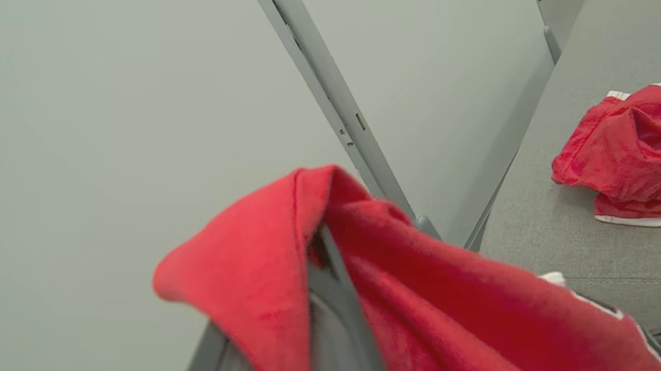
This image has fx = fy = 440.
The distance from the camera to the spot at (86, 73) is 46 cm.
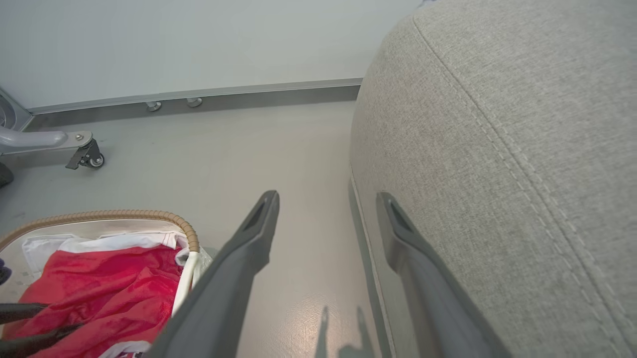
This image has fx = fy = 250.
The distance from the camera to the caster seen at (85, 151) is 52 cm.
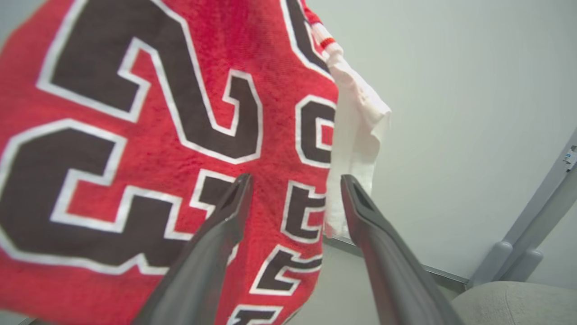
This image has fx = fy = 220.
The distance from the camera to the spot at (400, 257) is 6 cm.
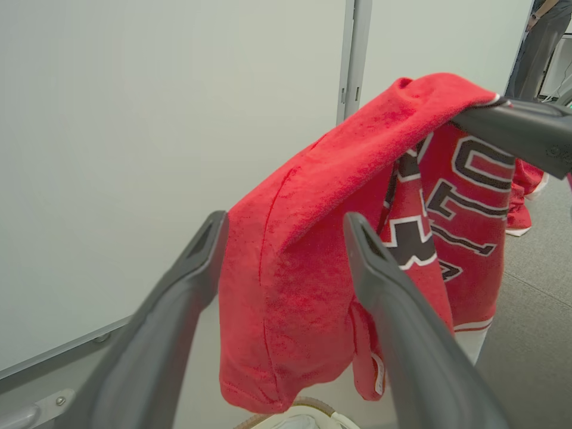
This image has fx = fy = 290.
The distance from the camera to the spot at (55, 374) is 57 cm.
